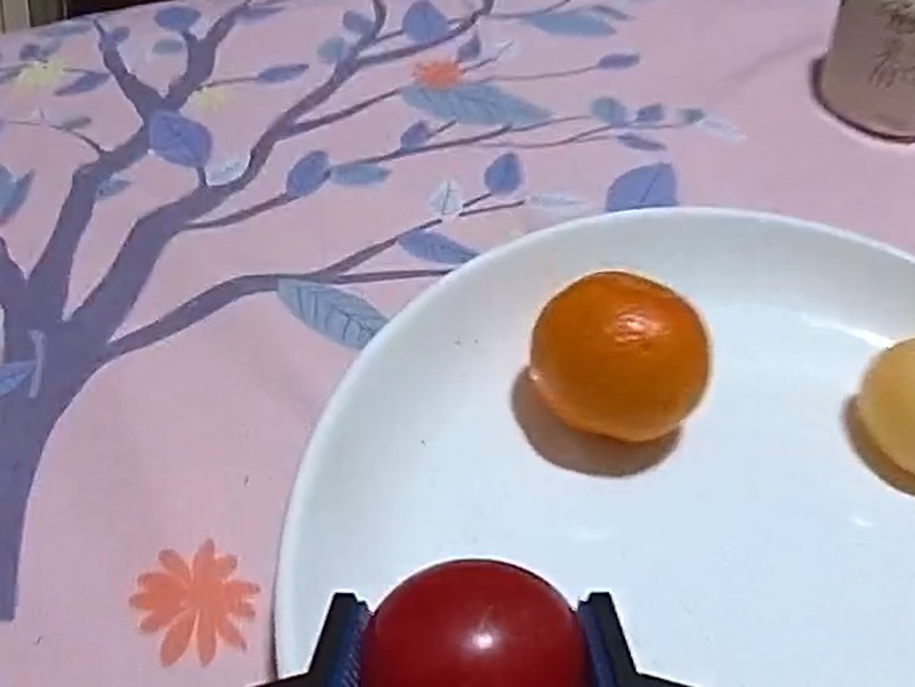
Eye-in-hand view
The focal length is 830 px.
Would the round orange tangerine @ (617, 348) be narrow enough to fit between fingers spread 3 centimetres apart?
no
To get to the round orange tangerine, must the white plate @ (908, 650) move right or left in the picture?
left
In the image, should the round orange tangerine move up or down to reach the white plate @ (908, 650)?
down
